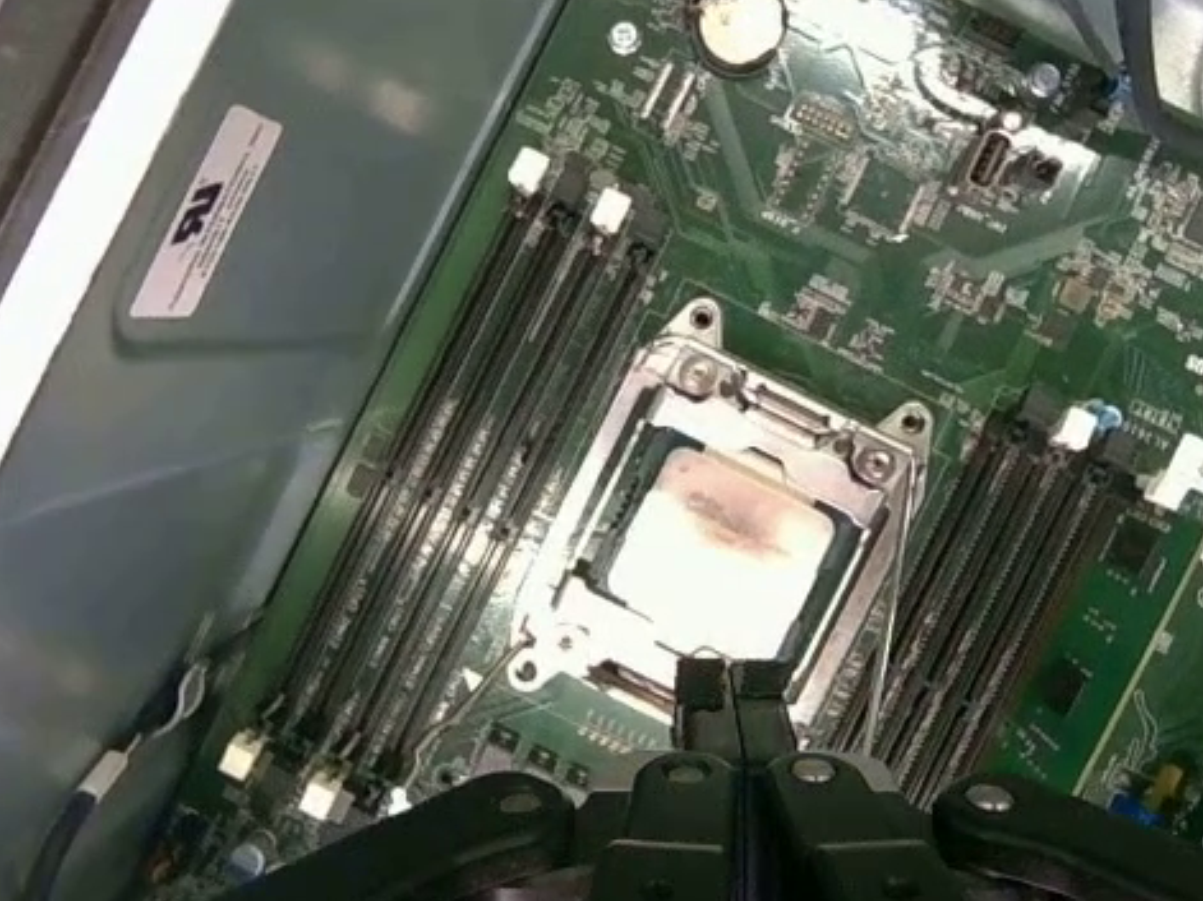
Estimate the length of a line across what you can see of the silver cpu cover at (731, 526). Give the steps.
Physical span ≈ 8.0 cm
Edge pixels: (646, 700), (798, 391)
Span in the image = √((798 - 646)² + (700 - 391)²) = 344 px
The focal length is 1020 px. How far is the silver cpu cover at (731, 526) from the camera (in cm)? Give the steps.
Depth = focal length × physical span / span in the image = 1020 × 8.0 / 344 = 23.7 cm
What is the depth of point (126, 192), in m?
0.094
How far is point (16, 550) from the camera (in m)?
0.127
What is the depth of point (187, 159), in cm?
12.2
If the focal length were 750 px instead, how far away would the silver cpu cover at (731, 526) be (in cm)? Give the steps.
Depth = focal length × physical span / span in the image = 750 × 8.0 / 344 = 17.4 cm
